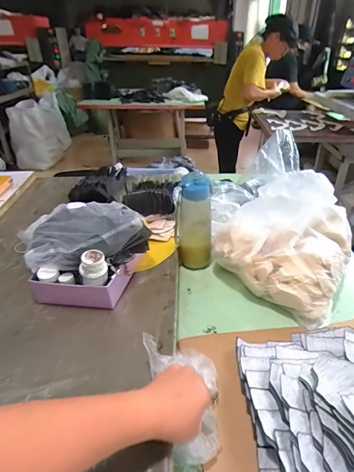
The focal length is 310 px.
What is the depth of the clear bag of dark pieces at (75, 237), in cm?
65.9
